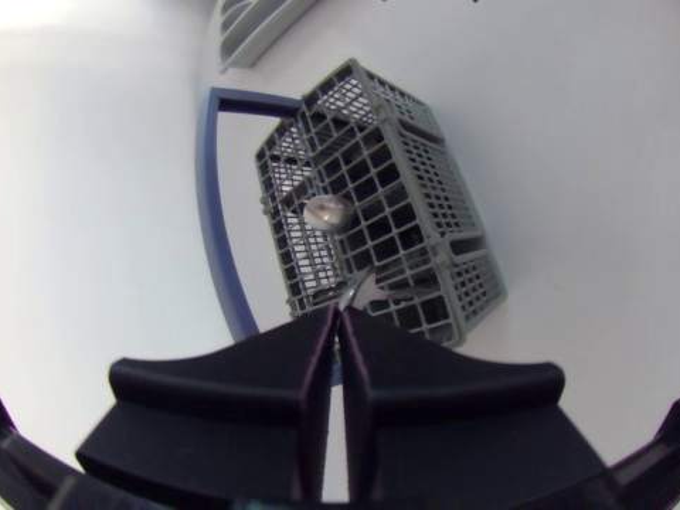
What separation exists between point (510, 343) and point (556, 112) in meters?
0.21

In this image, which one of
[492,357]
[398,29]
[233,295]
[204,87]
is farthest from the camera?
[204,87]

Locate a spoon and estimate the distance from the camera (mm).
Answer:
[326,213], 212 mm

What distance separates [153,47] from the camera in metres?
0.66

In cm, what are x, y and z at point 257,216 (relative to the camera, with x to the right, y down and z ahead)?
(-13.8, -6.4, 52.1)

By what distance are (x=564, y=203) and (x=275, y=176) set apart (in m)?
0.26

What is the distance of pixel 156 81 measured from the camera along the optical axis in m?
0.65

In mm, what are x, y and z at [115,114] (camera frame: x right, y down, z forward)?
(-516, -312, 551)

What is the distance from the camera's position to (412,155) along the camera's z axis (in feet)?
0.71

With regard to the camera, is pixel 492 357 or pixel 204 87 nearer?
pixel 492 357

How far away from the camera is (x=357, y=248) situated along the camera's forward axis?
22.2cm

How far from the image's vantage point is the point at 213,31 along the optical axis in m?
0.65

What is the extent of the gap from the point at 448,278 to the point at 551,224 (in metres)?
0.13

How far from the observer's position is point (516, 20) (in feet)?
0.70

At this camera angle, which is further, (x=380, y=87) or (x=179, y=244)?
(x=179, y=244)

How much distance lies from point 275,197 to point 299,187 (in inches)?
1.71

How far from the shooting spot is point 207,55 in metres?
0.67

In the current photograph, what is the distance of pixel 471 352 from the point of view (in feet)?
0.95
